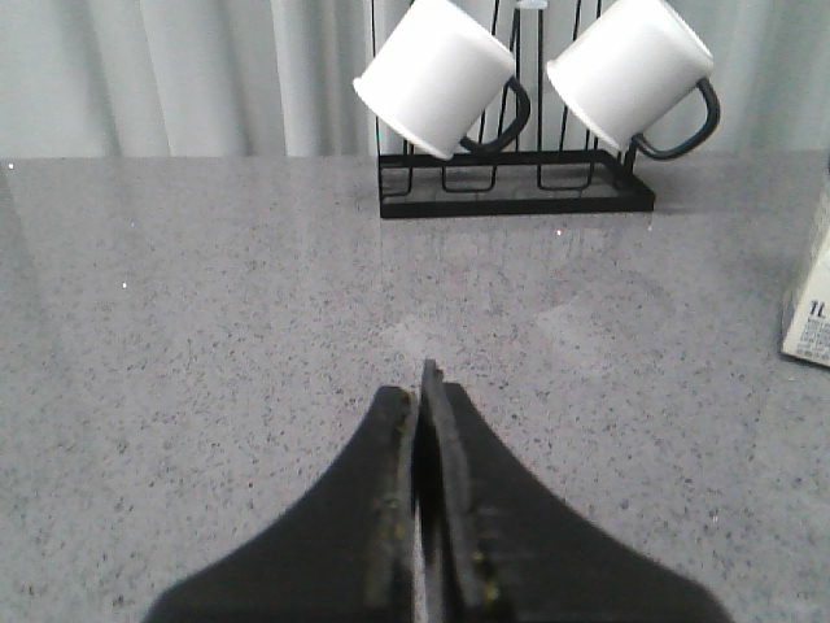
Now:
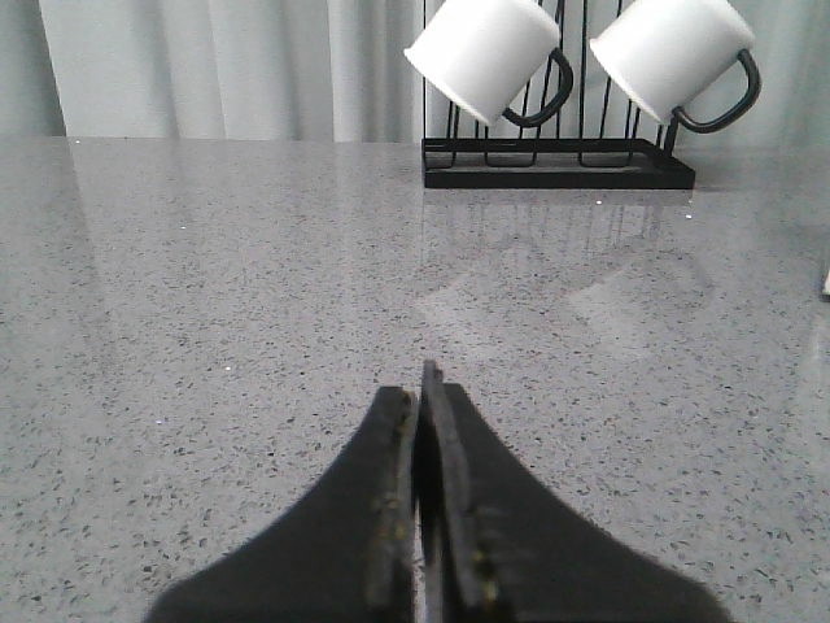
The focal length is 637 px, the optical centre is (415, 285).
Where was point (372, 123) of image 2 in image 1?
[326, 135]
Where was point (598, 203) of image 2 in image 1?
[558, 231]
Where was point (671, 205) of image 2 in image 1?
[630, 234]
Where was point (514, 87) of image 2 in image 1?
[469, 119]
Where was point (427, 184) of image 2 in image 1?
[383, 214]
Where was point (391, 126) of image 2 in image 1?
[345, 137]
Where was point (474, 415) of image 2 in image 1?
on the gripper
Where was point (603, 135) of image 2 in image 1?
[563, 144]
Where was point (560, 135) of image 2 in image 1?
[519, 147]
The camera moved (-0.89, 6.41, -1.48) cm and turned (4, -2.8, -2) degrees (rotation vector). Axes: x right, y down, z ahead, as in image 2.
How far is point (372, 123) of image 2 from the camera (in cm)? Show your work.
Match in image 1: (326, 135)
Lens distortion: small
Corrected for the turn = (326, 135) rotated by (-4, 2.8, 2) degrees = (363, 180)
Parallax in y = 180 - 123 = 57 px
Pixels from centre = 180 - 285 = -105 px
Depth = (focal length · move down - pixels from centre · move ahead) / parallax = (637 · 6.41 - (-105) · (-1.48)) / 57 = (4083.17 - 155.4) / 57 = 3927.77 / 57 = 68.9 cm
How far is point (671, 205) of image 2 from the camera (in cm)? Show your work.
Match in image 1: (630, 234)
Lens distortion: small
Corrected for the turn = (630, 234) rotated by (-4, 2.8, 2) degrees = (666, 286)
Parallax in y = 286 - 205 = 81 px
Pixels from centre = 286 - 285 = 1 px
Depth = (focal length · move down - pixels from centre · move ahead) / parallax = (637 · 6.41 - 1 · (-1.48)) / 81 = (4083.17 - (-1.48)) / 81 = 4084.65 / 81 = 50.4 cm
